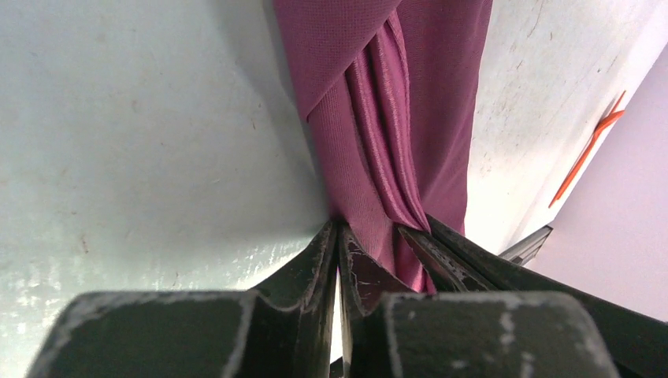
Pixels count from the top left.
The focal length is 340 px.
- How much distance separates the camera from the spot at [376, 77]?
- Looks like 5 inches.
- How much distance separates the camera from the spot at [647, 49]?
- Looks like 19 inches.
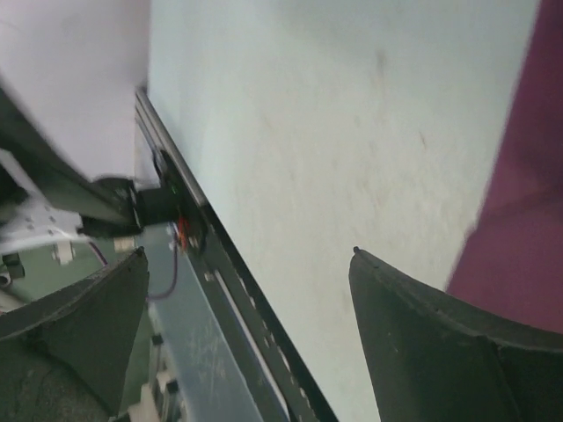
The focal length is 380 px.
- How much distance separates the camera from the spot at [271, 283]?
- Looks like 16 inches.
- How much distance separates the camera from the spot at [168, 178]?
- Looks like 24 inches.
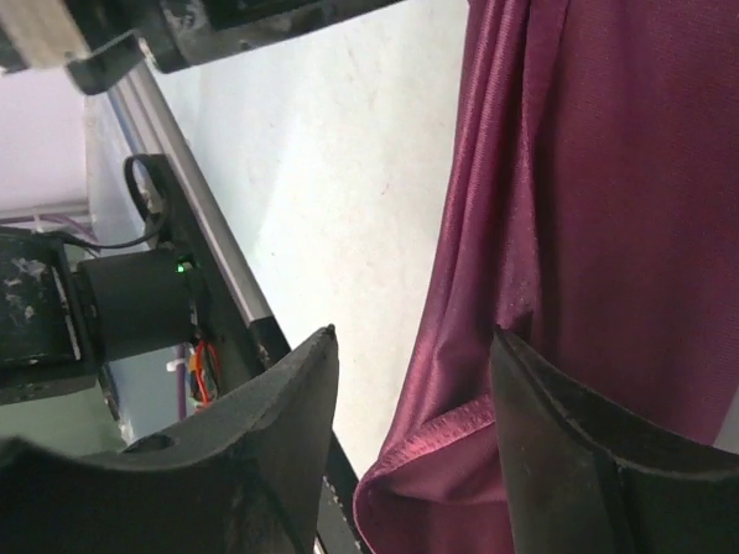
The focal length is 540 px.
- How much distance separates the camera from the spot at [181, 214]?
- Looks like 14 inches.
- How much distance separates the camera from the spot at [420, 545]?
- Looks like 7 inches.
